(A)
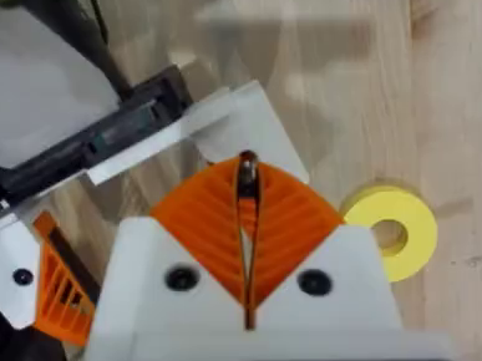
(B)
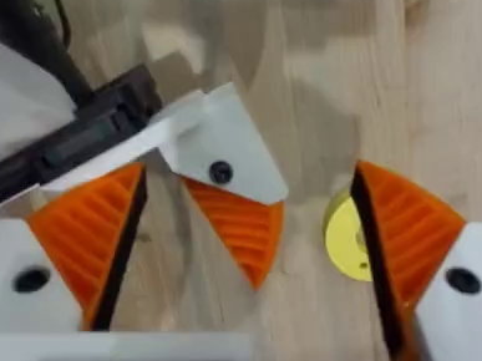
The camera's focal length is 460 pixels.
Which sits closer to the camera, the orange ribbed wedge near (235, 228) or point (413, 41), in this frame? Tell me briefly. It's the orange ribbed wedge near (235, 228).
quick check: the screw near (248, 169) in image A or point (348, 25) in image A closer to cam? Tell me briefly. The screw near (248, 169) in image A is nearer.
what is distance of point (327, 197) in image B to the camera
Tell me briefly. About 396 mm from the camera.
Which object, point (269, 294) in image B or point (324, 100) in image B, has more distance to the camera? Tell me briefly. The farther one is point (269, 294) in image B.
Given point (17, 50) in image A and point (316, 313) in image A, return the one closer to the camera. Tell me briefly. Point (316, 313) in image A is the nearer one.
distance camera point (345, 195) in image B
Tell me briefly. The depth is 385 mm.
